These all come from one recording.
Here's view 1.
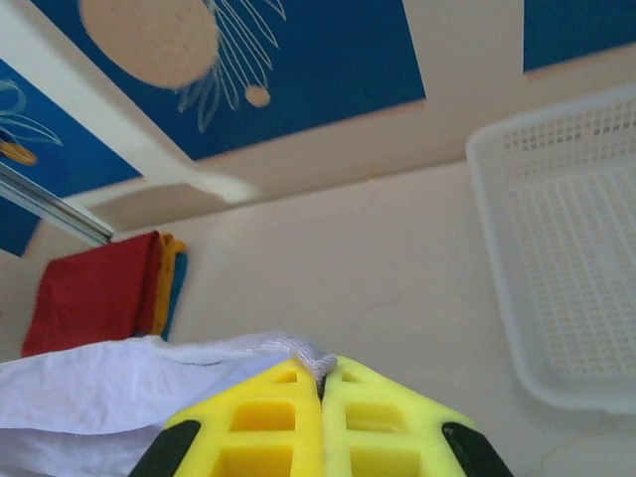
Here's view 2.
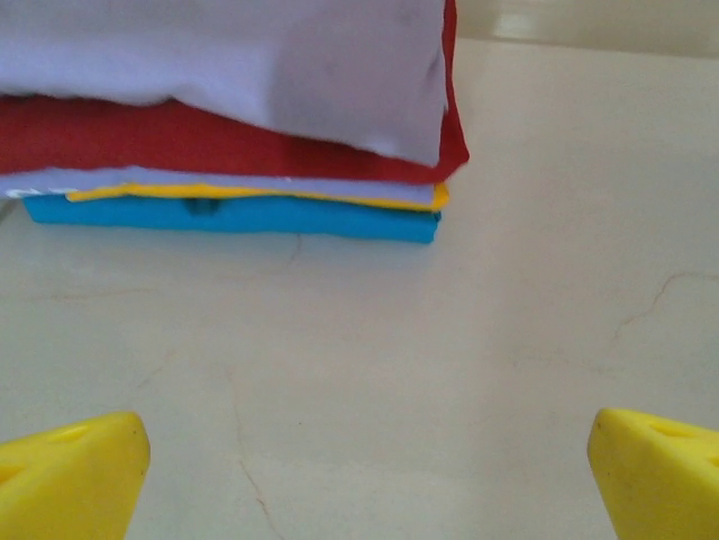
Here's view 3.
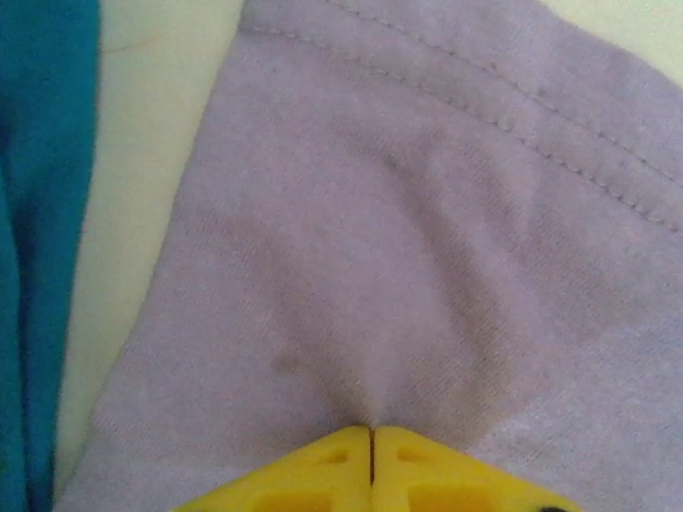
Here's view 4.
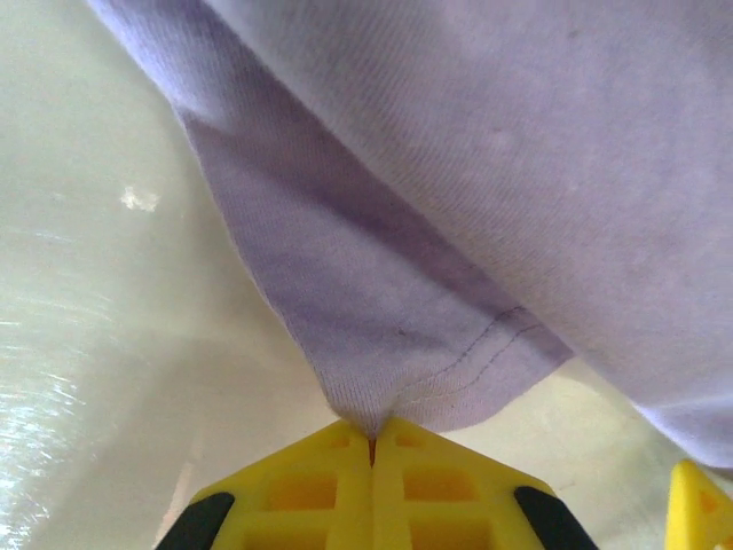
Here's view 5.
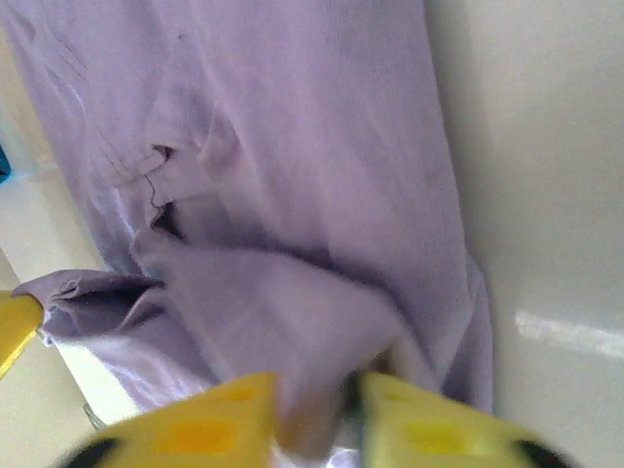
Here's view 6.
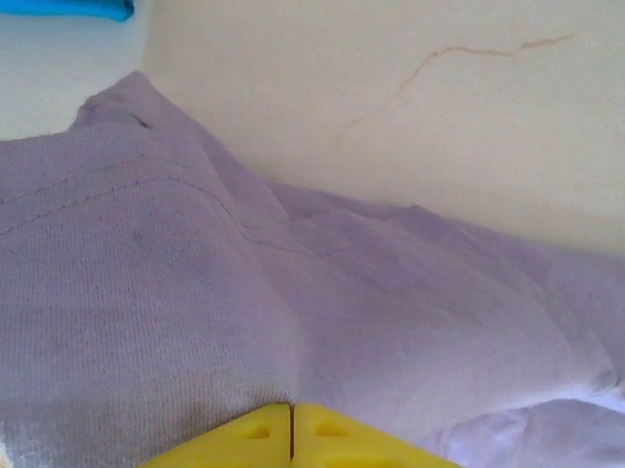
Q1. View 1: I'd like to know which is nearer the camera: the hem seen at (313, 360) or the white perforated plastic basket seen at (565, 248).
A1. The hem.

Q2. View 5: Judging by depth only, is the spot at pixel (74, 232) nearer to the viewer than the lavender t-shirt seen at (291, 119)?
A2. No.

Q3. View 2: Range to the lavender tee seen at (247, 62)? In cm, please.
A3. Approximately 17.4 centimeters.

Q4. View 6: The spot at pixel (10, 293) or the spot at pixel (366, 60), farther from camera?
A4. The spot at pixel (366, 60).

